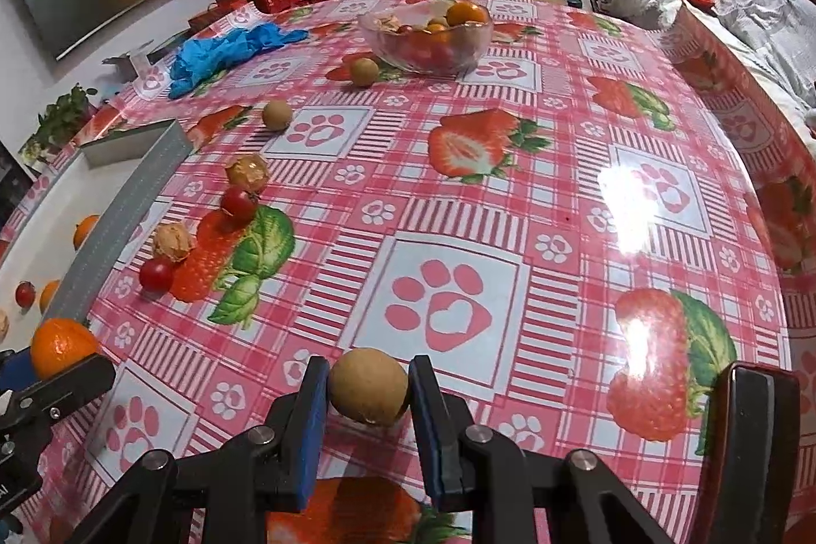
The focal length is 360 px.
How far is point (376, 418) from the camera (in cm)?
10.6
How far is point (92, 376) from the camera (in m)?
0.117
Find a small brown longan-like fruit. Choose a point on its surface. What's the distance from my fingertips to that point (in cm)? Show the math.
Where the fingertips would meet: pixel (369, 376), depth ≈ 12.9 cm
Small brown longan-like fruit: pixel (369, 387), depth ≈ 10.4 cm
Forward = object depth - fingertip depth = 10.4 - 12.9 = -2.5 cm
Right of the fingertips ≈ 0.0 cm
Down from the fingertips ≈ -0.4 cm
Total distance = √(forward² + right² + down²) = √((-2.5)² + 0.0² + (-0.4)²) = 2.5 cm
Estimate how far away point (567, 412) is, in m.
0.120
